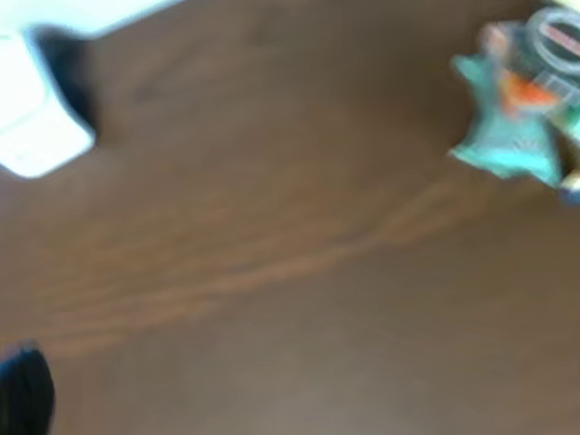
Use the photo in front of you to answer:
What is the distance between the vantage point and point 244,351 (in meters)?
0.461

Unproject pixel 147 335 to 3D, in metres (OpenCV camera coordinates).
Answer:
(-0.129, 0.107, 0.489)

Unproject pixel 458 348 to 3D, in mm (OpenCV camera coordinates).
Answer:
(133, 103, 415)

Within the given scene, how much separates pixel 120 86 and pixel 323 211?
27.9 cm

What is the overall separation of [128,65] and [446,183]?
0.372m

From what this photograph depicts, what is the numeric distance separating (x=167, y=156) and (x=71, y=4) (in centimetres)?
20.1

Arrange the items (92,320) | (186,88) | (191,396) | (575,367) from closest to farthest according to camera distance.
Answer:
(575,367)
(191,396)
(92,320)
(186,88)

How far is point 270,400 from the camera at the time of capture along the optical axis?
0.444 metres

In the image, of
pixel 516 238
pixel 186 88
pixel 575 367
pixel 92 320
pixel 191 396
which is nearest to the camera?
pixel 575 367

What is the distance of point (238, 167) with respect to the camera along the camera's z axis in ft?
1.676

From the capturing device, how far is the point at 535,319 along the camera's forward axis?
0.404 m

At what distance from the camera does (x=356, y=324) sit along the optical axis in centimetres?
44.1

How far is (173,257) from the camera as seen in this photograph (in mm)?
504

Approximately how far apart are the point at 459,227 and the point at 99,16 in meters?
0.452

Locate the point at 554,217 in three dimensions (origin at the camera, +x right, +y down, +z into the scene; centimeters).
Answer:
(21.6, 0.0, 41.9)

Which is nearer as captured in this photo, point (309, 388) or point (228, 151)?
point (309, 388)

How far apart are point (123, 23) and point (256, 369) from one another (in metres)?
0.419

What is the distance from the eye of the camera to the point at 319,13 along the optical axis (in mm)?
535

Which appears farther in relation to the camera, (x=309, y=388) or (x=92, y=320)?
(x=92, y=320)

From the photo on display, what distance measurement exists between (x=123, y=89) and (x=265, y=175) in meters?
0.204

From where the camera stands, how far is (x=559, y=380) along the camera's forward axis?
38.9 cm

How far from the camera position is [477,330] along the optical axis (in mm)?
414

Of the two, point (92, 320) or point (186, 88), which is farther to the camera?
point (186, 88)
